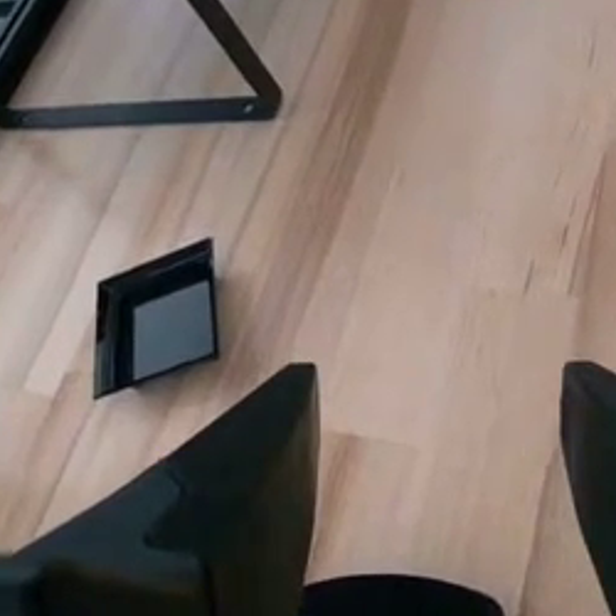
the small square plate seen at <156, 333> aperture needed: 5.7 centimetres.
the small square plate seen at <156, 333> camera depth: 36.2 centimetres.
